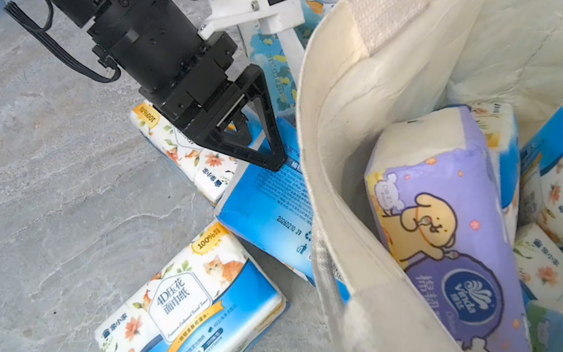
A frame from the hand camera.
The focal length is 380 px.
pixel [501, 40] depth value (centimeters) = 27.6
est. distance pixel [206, 55] to pixel [165, 164] (centimeters) = 21.7
viewer distance to pixel [277, 106] (centimeters) = 35.5
closer to viewer pixel [17, 83] vs pixel [435, 199] = pixel [435, 199]
pixel [165, 164] depth (centimeters) = 44.9
depth at pixel [199, 326] (centimeters) = 30.8
sensor-to-pixel [206, 55] distance (centimeters) = 25.8
estimated 3D distance, pixel [199, 326] to pixel [17, 83] (centimeters) = 42.3
